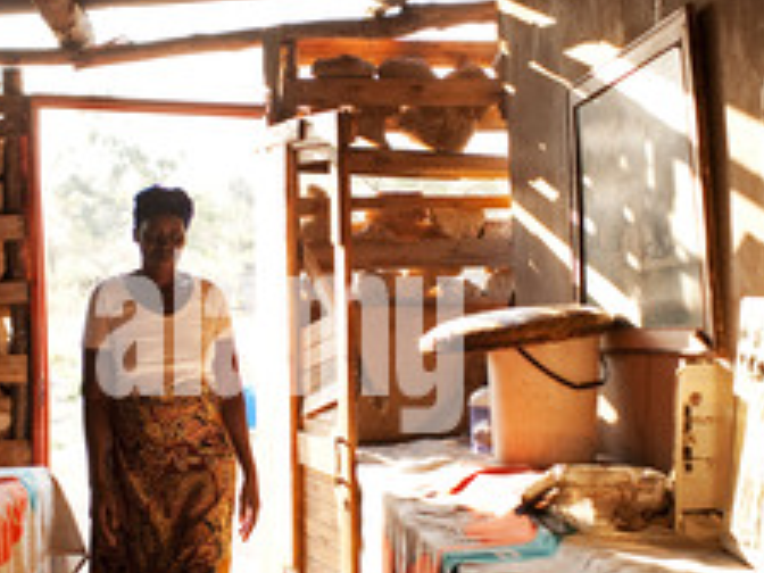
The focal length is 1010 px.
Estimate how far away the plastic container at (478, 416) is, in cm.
392.2
